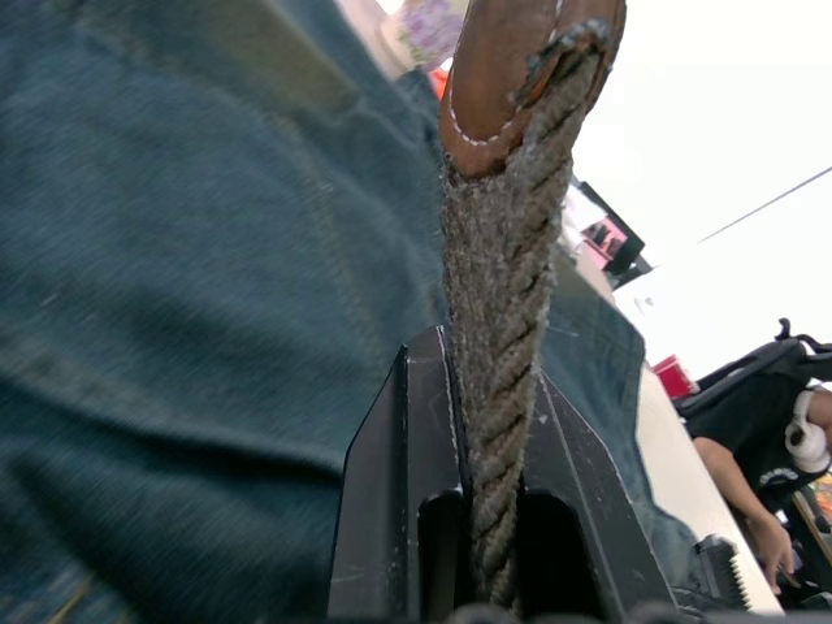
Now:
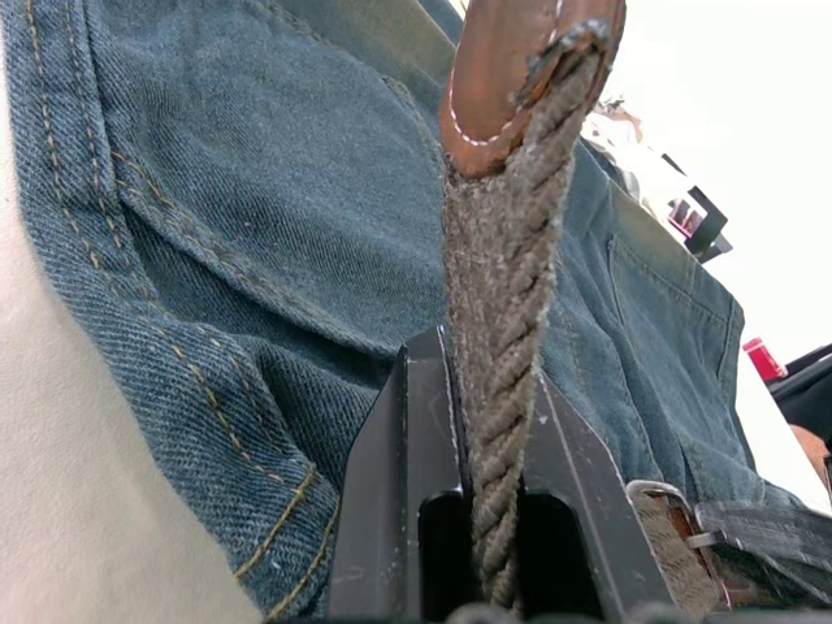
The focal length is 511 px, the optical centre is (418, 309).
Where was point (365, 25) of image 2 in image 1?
[246, 61]
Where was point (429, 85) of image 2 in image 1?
[322, 122]
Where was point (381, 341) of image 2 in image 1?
[212, 422]
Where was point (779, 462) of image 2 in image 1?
[681, 484]
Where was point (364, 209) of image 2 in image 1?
[217, 267]
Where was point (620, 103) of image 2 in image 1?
hidden
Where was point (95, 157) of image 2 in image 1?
out of view
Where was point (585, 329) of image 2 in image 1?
hidden
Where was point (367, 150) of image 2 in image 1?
[231, 198]
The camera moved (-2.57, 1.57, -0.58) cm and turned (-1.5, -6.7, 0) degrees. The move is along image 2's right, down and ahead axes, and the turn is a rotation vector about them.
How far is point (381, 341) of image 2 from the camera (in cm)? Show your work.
In image 1: (212, 422)
Lens distortion: small
With the camera's turn undone = (212, 422) rotated by (1.5, 6.7, 0) degrees = (280, 404)
Disparity in x = 280 − 381 = -101 px
Pixels from centre = 280 − 418 = -138 px
Depth = (focal length × move right − pixels from centre × move ahead) / disparity = (511 × (-2.57) − (-138) × (-0.58)) / (-101) = (-1313.27 − 80.04) / (-101) = -1393.31 / (-101) = 13.8 cm
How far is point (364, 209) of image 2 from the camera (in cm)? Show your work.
In image 1: (217, 267)
Lens distortion: small
With the camera's turn undone = (217, 267) rotated by (1.5, 6.7, 0) degrees = (283, 255)
Disparity in x = 283 − 364 = -81 px
Pixels from centre = 283 − 418 = -135 px
Depth = (focal length × move right − pixels from centre × move ahead) / disparity = (511 × (-2.57) − (-135) × (-0.58)) / (-81) = (-1313.27 − 78.3) / (-81) = -1391.57 / (-81) = 17.2 cm
